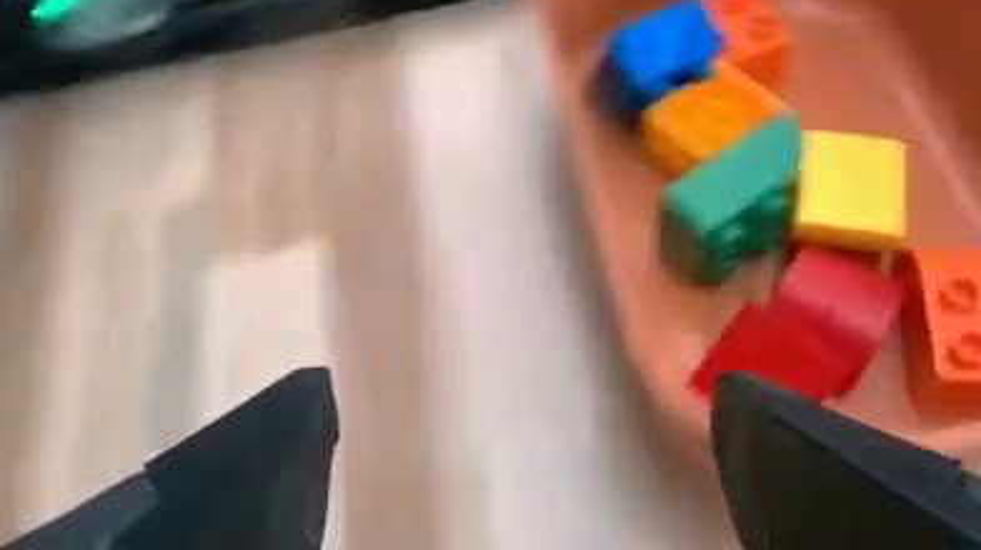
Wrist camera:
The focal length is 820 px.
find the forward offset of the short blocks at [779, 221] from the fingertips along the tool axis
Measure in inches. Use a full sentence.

The forward distance from the fingertips along the gripper's pointing direction to the short blocks at [779, 221] is 5.0 in.

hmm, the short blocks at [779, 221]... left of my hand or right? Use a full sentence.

To grasp the short blocks at [779, 221], the jaws have to slide right.

